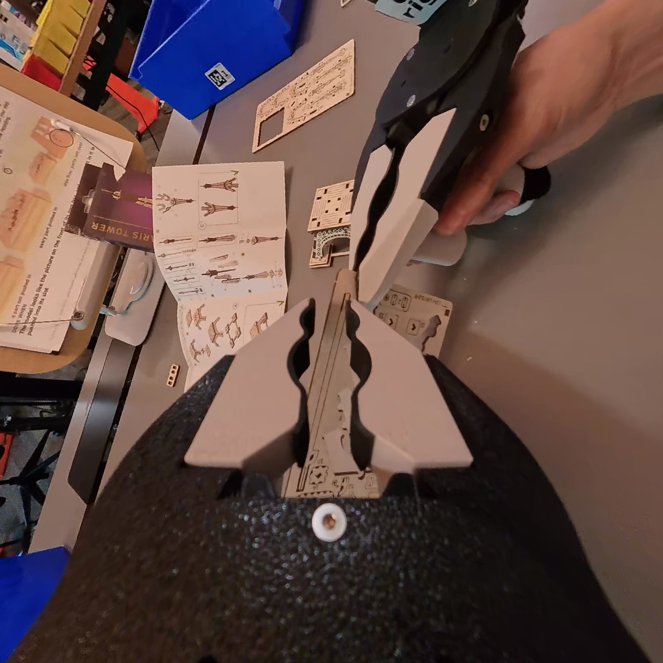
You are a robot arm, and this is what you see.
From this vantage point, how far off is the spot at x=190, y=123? 21.7 inches.
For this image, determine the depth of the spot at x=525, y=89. 5.0 inches.
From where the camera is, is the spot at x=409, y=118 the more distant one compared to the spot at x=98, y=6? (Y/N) N.
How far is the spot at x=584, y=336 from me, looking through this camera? 6.8 inches.
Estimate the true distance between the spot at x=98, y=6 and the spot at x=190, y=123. 60.2 inches.
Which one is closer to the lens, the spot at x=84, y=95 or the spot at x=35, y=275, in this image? The spot at x=35, y=275.
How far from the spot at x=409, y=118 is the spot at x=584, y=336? 6.6 inches.
